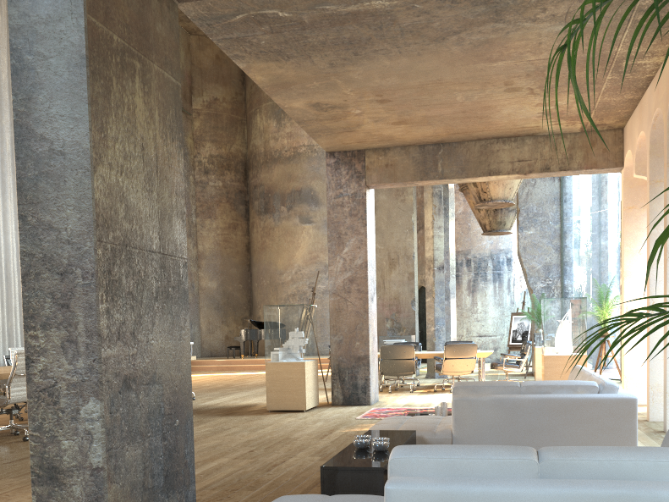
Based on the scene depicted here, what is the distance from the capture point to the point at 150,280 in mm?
4390

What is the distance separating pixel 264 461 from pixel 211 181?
21.5 m

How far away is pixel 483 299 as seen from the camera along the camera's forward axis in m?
24.1

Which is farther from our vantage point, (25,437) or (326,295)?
(326,295)

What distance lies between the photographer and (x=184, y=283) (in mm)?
4849

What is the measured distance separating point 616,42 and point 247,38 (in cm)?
354

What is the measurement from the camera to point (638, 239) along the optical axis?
34.7 feet

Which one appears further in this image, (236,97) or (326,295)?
(236,97)

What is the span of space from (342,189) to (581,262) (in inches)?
1645

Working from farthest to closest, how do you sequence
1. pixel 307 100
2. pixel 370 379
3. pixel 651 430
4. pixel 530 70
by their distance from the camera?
1. pixel 370 379
2. pixel 307 100
3. pixel 530 70
4. pixel 651 430

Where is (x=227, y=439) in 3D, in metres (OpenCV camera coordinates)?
(-1.16, 2.03, 7.85)

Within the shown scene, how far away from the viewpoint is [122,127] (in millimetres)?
4218

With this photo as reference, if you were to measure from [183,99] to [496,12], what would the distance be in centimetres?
2101

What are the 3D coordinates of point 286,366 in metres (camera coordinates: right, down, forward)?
(-0.69, 1.63, 10.53)

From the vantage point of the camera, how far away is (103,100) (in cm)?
405

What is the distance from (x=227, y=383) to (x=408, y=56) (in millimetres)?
11098

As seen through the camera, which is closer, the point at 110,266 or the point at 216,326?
the point at 110,266

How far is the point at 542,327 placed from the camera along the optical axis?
13368 mm

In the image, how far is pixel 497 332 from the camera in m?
24.0

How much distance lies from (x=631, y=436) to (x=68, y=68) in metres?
4.39

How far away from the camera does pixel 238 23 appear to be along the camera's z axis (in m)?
6.93

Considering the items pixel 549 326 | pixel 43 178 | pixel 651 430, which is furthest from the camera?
pixel 549 326

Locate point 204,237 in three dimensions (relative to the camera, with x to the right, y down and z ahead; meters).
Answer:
(-4.61, -0.45, 26.81)
